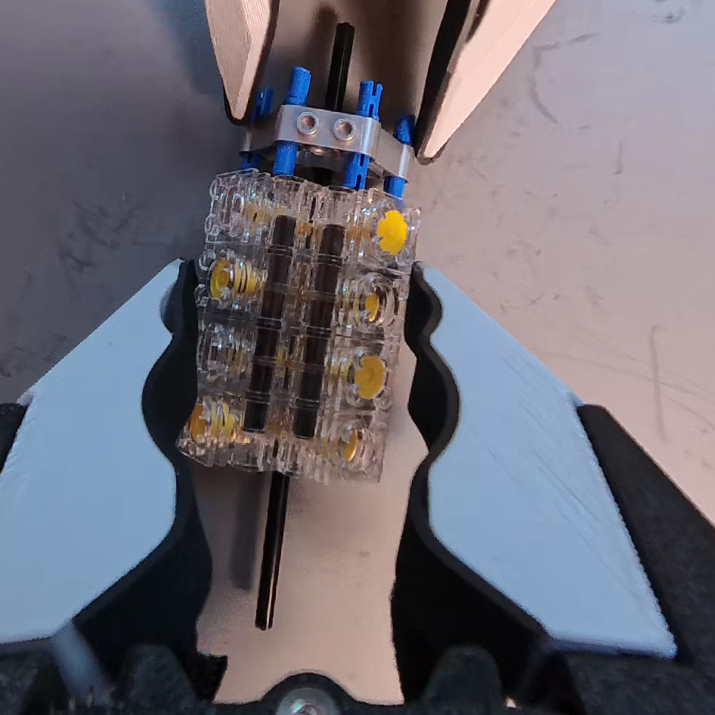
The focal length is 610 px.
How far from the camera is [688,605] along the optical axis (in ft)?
0.23

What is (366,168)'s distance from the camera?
13.4 cm

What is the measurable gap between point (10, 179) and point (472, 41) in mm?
119

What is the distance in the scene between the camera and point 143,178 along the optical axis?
15.3cm

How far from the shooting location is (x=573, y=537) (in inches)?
3.01

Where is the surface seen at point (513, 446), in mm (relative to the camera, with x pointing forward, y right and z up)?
(88, 21, -12)

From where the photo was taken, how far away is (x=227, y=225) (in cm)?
13.5

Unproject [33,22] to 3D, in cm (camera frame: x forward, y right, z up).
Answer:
(14.8, -8.5, 8.8)

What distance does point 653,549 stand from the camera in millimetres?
76

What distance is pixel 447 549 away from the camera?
7.3 centimetres

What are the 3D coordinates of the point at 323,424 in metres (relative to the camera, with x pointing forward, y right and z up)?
(0.137, -0.008, -0.014)

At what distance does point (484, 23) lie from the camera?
0.395ft

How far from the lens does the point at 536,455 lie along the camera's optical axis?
0.09 metres
